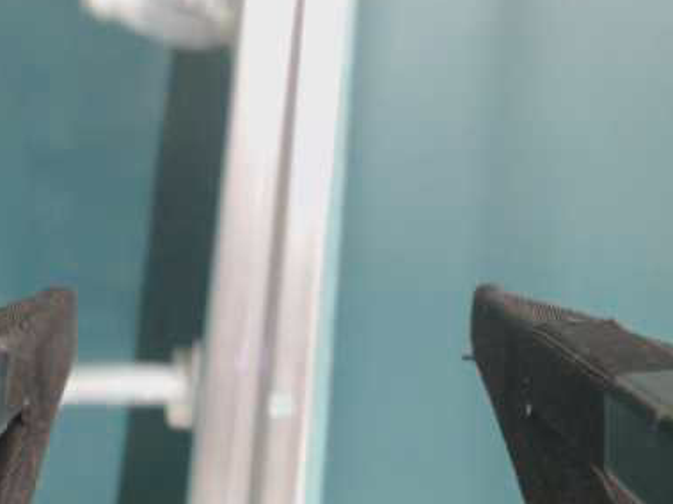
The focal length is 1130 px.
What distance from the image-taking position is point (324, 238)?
0.301 metres

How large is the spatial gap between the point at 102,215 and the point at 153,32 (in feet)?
0.219

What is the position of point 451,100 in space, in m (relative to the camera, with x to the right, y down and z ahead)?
(0.039, -0.051, 0.382)

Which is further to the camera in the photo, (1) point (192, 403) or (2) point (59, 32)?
(2) point (59, 32)

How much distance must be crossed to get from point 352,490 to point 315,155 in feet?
0.355

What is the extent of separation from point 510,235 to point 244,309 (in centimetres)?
11.4

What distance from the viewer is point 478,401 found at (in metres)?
0.357

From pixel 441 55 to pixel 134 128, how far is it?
0.350 ft

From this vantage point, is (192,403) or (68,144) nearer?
(192,403)

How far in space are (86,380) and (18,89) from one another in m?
0.101

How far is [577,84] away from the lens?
0.388 m

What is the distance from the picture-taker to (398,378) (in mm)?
356

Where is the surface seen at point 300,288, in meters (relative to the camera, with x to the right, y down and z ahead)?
(-0.009, 0.010, 0.296)

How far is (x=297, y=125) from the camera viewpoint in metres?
0.300

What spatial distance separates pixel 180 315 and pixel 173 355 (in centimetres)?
1.3

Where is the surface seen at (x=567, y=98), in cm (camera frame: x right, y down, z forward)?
(7.8, -5.2, 38.6)

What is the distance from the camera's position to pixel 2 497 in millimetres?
125

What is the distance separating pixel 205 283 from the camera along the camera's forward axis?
354mm

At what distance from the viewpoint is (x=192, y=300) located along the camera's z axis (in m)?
0.352

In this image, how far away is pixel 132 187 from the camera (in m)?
0.363

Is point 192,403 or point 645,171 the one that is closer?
point 192,403
